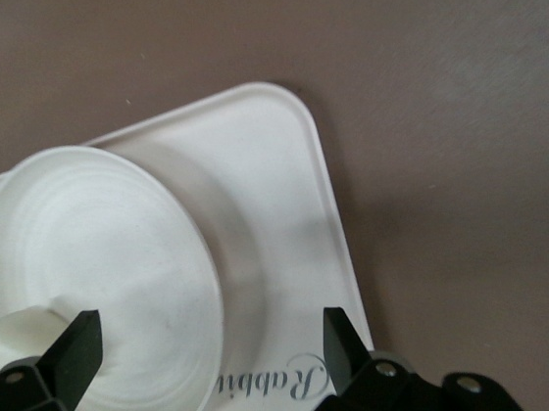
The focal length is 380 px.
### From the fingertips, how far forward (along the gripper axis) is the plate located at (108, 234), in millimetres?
Looks like 102 mm.

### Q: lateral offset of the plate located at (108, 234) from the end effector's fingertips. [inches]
3.1 in to the left.

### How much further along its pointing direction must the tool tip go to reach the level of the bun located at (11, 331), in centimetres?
8.7 cm or so.

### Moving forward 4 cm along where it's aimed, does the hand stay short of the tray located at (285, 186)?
yes

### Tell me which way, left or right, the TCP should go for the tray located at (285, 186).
The answer is right.

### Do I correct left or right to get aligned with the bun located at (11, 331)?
Should be left.

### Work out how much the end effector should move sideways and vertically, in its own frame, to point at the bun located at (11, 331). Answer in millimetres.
Go 142 mm to the left and 55 mm down.

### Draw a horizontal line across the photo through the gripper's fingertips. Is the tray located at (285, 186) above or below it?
In the photo, the tray located at (285, 186) is above the gripper's fingertips.

